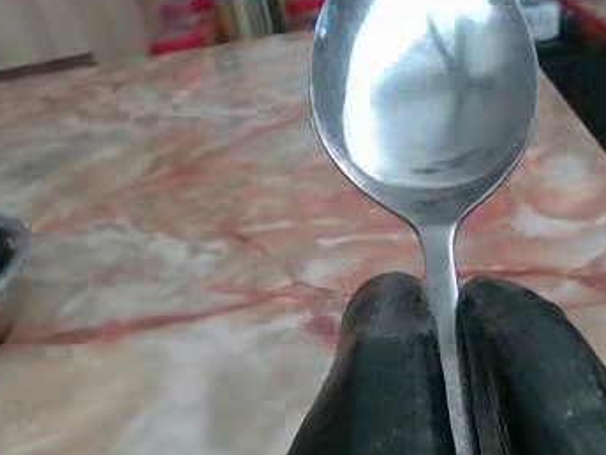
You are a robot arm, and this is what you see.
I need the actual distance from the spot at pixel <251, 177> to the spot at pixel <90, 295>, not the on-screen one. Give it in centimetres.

Roughly 16.6 centimetres

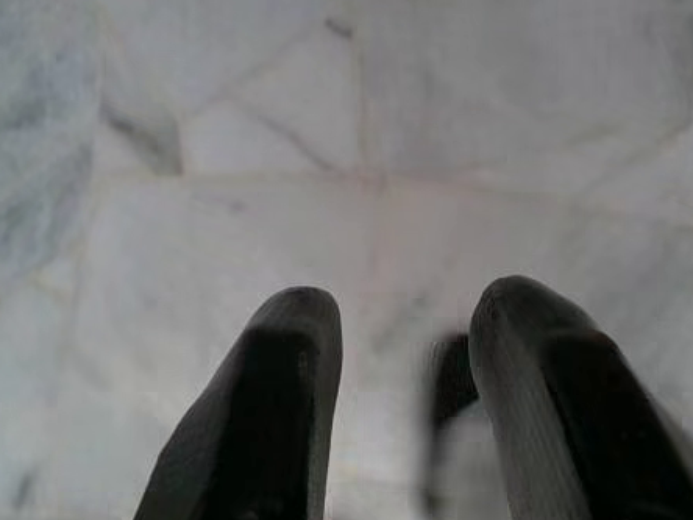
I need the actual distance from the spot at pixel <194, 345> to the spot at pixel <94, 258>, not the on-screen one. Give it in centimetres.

Roughly 15.1 centimetres

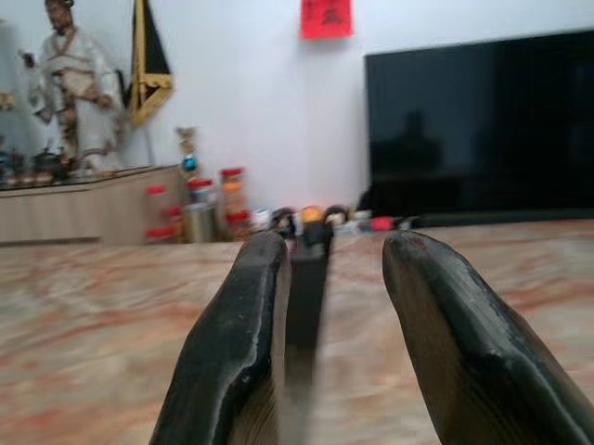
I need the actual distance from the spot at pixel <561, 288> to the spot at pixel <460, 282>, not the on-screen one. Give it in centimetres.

Roughly 55.1 centimetres

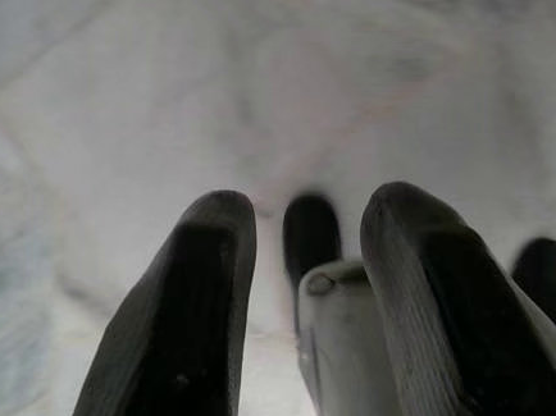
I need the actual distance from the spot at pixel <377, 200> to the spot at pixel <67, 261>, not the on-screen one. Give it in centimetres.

Roughly 65.7 centimetres

